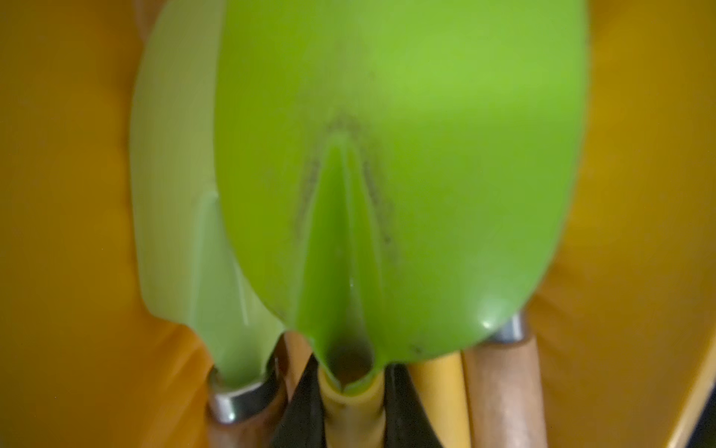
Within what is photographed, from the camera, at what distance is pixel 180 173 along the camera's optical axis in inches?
2.64

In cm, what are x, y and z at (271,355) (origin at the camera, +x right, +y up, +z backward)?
(-3.1, -4.5, -9.0)

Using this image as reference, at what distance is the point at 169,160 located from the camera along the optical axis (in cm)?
6.7

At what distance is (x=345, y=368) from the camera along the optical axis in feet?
0.252

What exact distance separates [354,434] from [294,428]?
0.57 inches

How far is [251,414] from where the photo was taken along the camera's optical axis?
8.8 cm

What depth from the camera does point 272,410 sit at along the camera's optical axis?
91 mm

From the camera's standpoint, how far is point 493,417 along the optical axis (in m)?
0.100

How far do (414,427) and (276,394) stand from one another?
0.187 feet

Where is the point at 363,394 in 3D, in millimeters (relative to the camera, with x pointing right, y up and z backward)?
(2, -45, -70)

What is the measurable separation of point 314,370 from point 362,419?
0.017 metres

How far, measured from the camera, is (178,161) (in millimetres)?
66

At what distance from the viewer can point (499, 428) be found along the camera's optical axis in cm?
10.0

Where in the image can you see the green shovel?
(388, 154)
